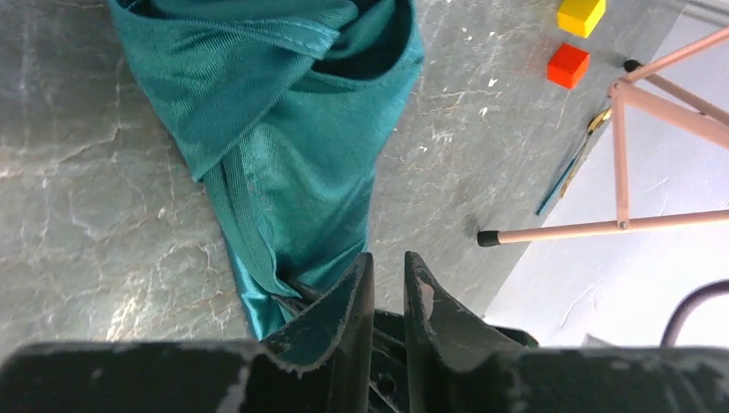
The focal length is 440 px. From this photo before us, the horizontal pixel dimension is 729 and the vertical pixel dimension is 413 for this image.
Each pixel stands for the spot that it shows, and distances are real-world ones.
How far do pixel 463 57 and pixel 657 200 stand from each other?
2.315ft

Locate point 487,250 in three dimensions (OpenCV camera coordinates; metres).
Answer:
(0.171, 0.061, 0.594)

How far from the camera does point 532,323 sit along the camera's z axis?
880 mm

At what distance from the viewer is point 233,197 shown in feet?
0.565

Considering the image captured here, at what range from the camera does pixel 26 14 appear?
0.344ft

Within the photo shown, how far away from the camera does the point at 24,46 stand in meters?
0.108

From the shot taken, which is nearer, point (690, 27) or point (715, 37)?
point (715, 37)

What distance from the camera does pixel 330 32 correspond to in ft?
0.370

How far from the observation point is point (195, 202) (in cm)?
17.3

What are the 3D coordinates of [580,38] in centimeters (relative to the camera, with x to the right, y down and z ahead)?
(20.8, -16.1, 40.0)

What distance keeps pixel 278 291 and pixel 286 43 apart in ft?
0.474

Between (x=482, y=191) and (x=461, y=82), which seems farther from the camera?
(x=482, y=191)

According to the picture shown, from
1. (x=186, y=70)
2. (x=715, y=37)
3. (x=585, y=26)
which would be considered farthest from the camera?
(x=715, y=37)

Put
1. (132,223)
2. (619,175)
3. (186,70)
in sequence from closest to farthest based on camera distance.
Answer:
(186,70) → (132,223) → (619,175)

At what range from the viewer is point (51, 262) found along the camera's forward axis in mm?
144

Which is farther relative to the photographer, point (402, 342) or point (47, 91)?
point (402, 342)

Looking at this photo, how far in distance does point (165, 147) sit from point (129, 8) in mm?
47

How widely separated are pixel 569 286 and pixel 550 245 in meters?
0.089

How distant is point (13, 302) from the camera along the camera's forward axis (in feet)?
0.467

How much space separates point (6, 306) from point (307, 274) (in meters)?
0.126

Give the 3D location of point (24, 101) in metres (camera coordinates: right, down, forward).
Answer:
(-0.086, -0.026, 0.114)

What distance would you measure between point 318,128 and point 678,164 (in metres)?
0.842

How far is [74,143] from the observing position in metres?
0.128
